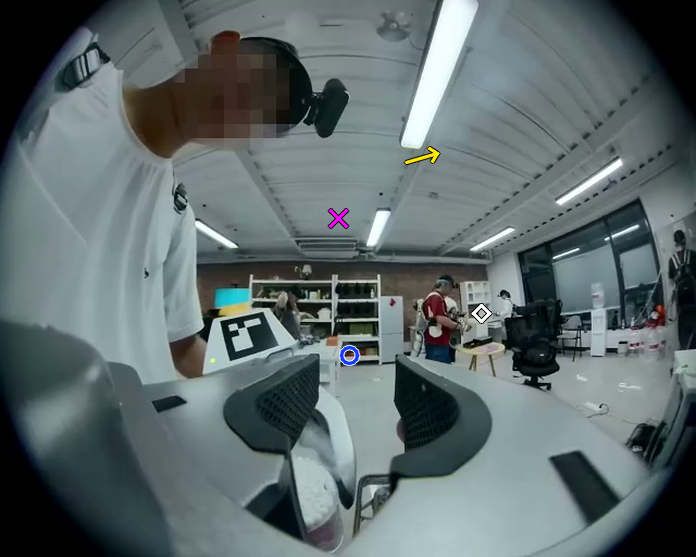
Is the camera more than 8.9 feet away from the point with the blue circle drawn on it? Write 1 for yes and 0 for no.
1

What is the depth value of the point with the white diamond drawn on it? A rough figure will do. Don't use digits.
fourteen feet

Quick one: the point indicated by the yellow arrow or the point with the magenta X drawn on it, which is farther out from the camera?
the point with the magenta X drawn on it

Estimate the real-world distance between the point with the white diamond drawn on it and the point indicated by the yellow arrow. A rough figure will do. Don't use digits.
fifteen feet

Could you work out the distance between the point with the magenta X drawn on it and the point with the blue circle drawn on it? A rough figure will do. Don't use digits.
ten feet

